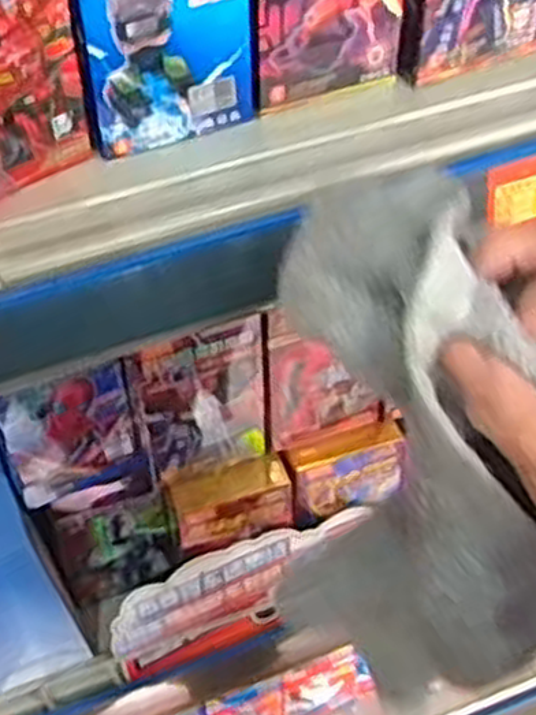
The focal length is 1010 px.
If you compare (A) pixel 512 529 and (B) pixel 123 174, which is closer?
(A) pixel 512 529

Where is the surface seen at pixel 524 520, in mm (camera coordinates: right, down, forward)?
(78, 50, 312)

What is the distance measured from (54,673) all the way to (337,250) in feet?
1.425

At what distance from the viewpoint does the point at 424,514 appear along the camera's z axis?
31.8cm

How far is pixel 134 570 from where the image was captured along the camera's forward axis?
680 mm

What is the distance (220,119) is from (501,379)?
9.14 inches

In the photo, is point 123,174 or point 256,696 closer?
point 123,174

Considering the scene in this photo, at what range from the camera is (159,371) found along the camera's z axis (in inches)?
21.17

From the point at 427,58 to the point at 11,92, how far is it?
0.202 m

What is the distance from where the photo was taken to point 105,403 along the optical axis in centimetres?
56.7

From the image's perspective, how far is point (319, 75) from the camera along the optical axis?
0.474m

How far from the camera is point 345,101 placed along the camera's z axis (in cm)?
48.9

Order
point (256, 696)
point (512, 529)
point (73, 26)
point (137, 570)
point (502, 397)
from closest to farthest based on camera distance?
point (502, 397) < point (512, 529) < point (73, 26) < point (137, 570) < point (256, 696)

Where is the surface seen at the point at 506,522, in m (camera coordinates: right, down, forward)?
(0.073, 0.051, 0.313)

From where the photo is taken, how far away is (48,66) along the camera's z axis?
0.412m

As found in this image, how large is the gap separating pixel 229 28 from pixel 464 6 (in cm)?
11.8

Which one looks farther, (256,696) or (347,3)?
(256,696)

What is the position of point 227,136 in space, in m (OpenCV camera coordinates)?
(-0.019, -0.103, 0.470)

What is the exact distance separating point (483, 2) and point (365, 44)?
6.2 cm

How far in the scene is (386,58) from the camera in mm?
483

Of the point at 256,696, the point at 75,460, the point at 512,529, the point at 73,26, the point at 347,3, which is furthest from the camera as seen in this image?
the point at 256,696

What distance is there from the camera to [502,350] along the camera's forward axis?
284mm

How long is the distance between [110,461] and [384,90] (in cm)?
26.5
